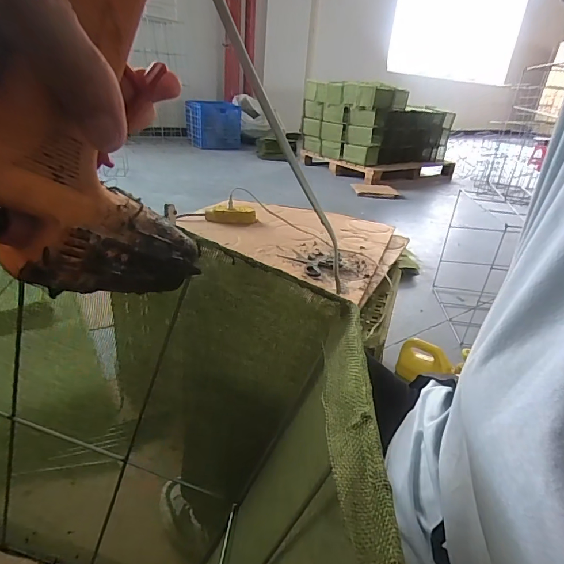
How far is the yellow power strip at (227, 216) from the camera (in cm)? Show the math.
Edge pixels: (204, 214), (256, 216)
Actual size ≈ 13.9 cm
Size in the image = √((256 − 204)² + (216 − 214)²) = 52 px
Focal length ≈ 390 px
Depth = focal length × actual size ÷ size in the image = 390 × 13.9 ÷ 52 = 104.2 cm
